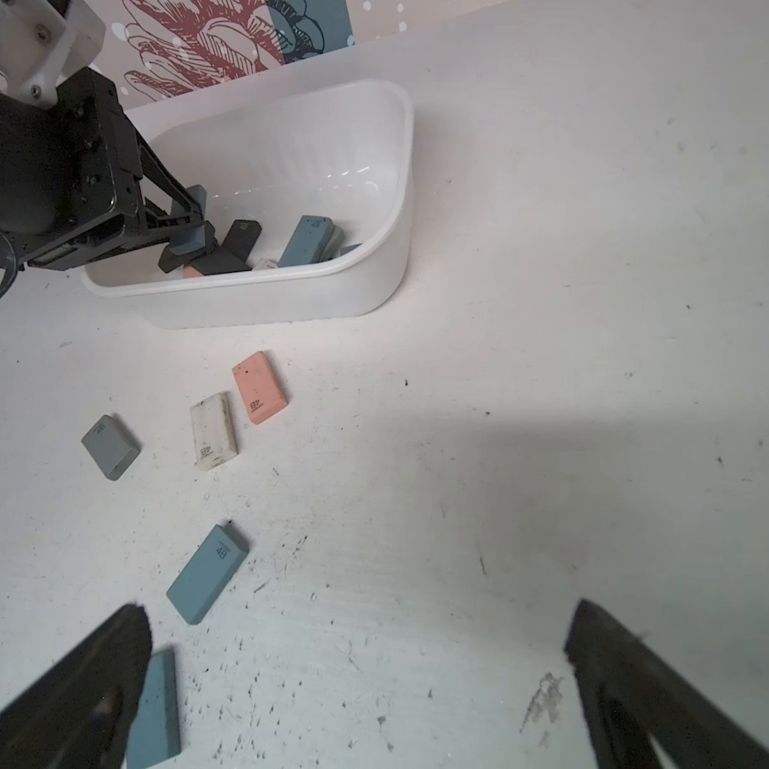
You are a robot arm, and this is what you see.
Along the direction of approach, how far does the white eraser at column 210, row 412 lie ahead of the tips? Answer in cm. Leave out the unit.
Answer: 19.1
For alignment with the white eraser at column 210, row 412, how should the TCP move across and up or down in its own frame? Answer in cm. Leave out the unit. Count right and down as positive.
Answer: (-10.1, 6.2)
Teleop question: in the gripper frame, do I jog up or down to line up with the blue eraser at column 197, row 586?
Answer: down
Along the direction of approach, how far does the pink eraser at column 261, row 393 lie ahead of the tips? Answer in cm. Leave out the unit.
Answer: 19.1
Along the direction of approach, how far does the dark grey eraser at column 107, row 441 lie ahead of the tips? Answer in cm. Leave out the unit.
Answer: 19.5
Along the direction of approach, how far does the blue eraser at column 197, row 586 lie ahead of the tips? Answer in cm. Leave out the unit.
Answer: 10.6
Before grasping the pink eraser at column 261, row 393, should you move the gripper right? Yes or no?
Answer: no
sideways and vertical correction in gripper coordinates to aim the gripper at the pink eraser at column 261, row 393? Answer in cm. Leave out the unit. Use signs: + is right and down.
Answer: (-6.5, 4.8)
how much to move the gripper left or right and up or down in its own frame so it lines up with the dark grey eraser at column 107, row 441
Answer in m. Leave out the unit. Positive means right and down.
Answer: (-0.181, 0.088)
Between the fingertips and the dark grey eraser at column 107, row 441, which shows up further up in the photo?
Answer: the dark grey eraser at column 107, row 441
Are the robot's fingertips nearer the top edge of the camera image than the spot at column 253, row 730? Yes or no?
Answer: yes
